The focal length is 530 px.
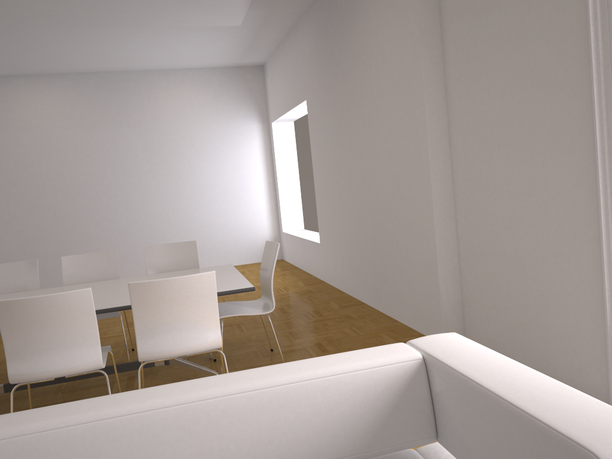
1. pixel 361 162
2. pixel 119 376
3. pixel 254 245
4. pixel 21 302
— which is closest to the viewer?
pixel 21 302

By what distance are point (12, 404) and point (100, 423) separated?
1.94 metres

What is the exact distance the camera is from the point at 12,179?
8.48 metres

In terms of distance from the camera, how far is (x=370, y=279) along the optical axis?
18.1ft

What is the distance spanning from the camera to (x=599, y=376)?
2866 millimetres

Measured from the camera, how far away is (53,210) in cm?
866

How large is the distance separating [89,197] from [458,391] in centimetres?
846

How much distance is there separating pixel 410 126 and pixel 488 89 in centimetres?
83

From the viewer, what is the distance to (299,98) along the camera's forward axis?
7368 mm

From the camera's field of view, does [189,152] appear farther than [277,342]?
Yes

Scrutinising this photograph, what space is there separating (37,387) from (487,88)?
397cm

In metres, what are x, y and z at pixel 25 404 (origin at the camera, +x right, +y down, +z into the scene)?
(-1.99, 1.32, 3.76)

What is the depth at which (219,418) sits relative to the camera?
1368 millimetres

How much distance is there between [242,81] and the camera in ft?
30.7

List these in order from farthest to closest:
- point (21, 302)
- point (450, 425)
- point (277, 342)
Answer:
point (277, 342)
point (21, 302)
point (450, 425)

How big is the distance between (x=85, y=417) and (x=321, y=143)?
219 inches

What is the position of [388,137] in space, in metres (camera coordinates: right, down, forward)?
(0.73, -0.71, 4.69)

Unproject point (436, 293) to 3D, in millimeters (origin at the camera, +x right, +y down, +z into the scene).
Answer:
(1025, 587, 4160)

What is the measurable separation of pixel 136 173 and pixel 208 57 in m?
2.29

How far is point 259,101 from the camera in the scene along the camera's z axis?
947 cm

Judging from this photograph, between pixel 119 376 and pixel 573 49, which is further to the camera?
pixel 119 376

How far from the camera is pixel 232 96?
933 centimetres

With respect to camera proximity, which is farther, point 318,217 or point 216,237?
point 216,237
